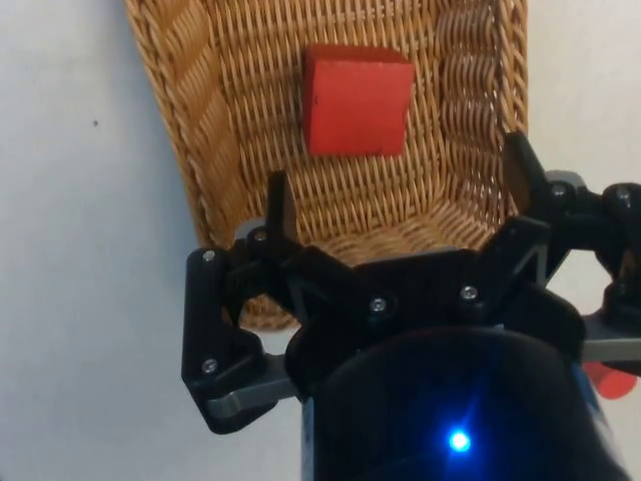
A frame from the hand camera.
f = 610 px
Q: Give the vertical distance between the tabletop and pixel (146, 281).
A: roughly 0 millimetres
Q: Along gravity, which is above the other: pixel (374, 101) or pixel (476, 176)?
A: pixel (374, 101)
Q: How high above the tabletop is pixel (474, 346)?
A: roughly 281 millimetres
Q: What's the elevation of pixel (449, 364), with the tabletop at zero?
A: roughly 284 millimetres
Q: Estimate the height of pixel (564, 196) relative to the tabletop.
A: roughly 216 millimetres
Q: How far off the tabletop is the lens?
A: roughly 371 millimetres
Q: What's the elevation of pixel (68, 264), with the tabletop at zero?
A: roughly 0 millimetres
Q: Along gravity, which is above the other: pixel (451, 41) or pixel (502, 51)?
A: pixel (502, 51)
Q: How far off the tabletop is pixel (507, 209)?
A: roughly 52 millimetres
